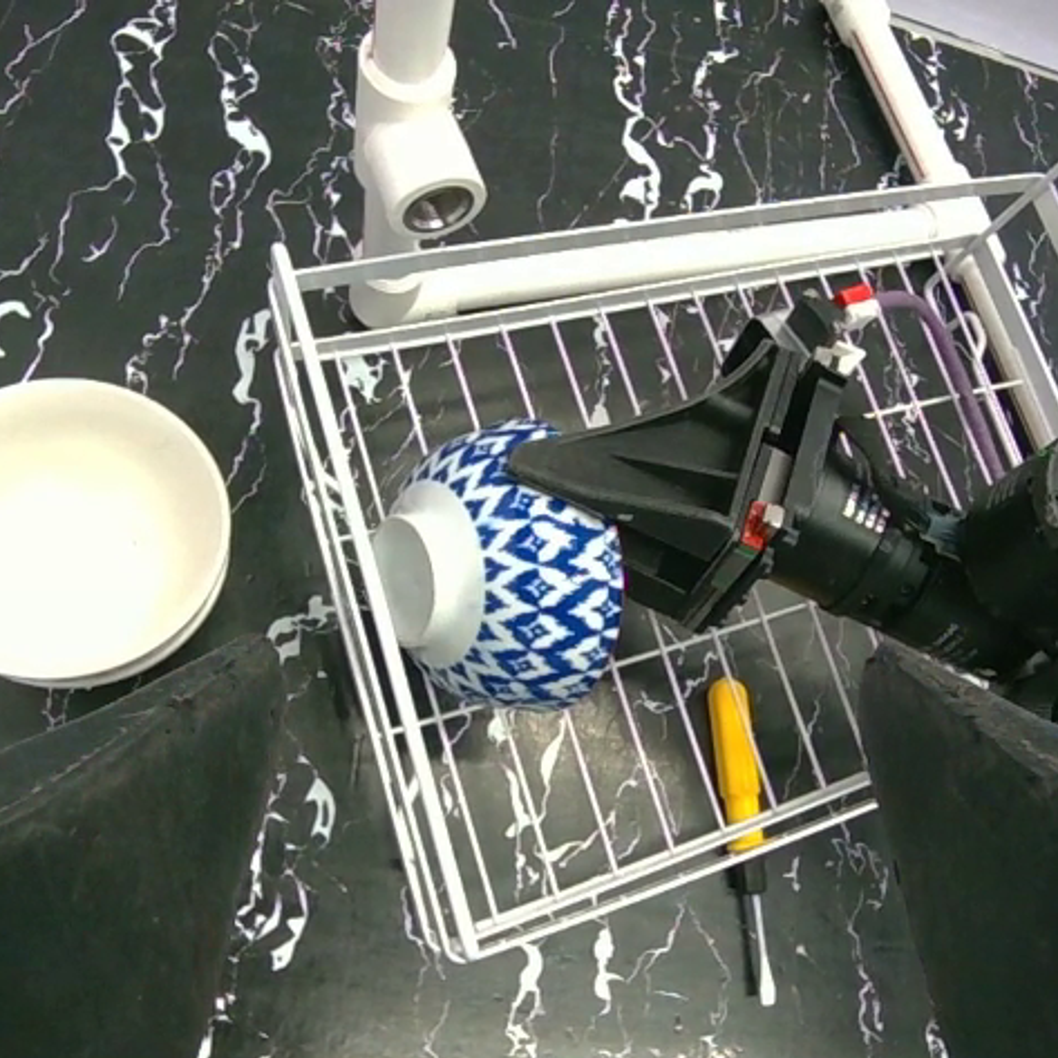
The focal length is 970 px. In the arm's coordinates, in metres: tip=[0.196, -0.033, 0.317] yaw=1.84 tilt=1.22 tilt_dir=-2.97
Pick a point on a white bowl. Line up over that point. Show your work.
White bowl: pixel (57, 526)
Where the gripper would land: (386, 799)
Error right in the image ~ -0.143 m
Error up in the image ~ 0.101 m
Image right, in the arm's axes = (cos(yaw), sin(yaw)) = (cos(1.84), sin(1.84)) = (-0.266, 0.964)
Image up, in the arm's axes = (-sin(yaw), cos(yaw)) = (-0.964, -0.266)
Move = error right * image right + error up * image up = -0.143 * (-0.266, 0.964) + 0.101 * (-0.964, -0.266) = (-0.059, -0.165) m
New position = tip + move = (0.196, -0.033) + (-0.059, -0.165) = (0.137, -0.198) m
Distance to move = sqrt((-0.059)**2 + (-0.165)**2) = 0.175 m
Lined up already (within 0.02 m)? 0.175 >= 0.02, so no
